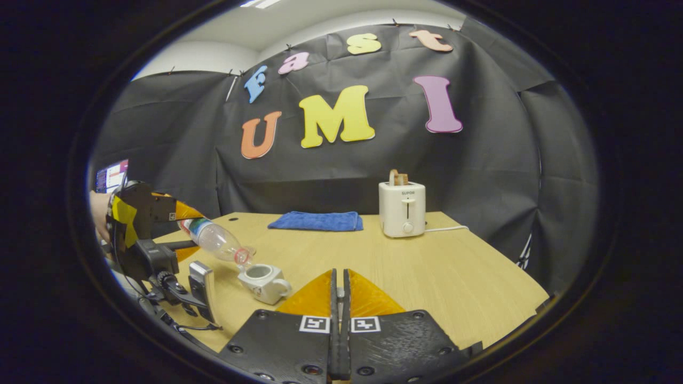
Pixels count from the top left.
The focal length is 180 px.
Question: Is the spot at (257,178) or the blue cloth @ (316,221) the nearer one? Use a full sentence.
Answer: Of the spot at (257,178) and the blue cloth @ (316,221), the camera is closer to the blue cloth @ (316,221).

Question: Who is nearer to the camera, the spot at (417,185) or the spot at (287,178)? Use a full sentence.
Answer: Out of the spot at (417,185) and the spot at (287,178), closest to the camera is the spot at (417,185).

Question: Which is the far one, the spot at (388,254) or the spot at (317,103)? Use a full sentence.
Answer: Between the spot at (388,254) and the spot at (317,103), the greater distance from the camera belongs to the spot at (317,103).

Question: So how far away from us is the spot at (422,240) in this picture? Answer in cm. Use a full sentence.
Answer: The spot at (422,240) has a depth from the camera of 42.2 cm.

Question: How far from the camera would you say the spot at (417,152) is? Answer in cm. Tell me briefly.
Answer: The spot at (417,152) sits 58.9 cm from the camera.

